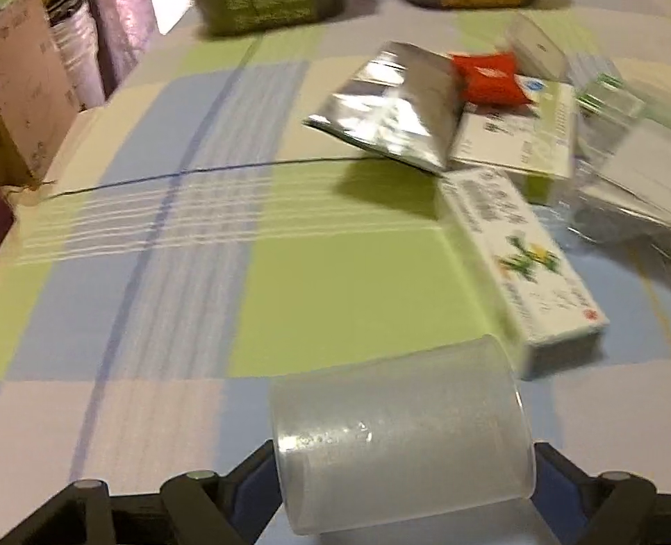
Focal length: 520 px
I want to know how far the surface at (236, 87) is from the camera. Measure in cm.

44.2 centimeters.

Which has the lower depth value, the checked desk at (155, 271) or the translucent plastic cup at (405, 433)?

The translucent plastic cup.

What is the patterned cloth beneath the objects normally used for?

It is normally used to cover and protect a surface such as a table.

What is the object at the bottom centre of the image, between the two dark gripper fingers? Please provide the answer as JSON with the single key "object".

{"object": "translucent plastic cup"}

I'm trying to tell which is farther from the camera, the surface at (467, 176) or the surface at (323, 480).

The surface at (467, 176).

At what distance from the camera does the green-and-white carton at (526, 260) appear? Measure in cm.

22.4 centimeters.

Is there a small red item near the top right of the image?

Yes, there is.

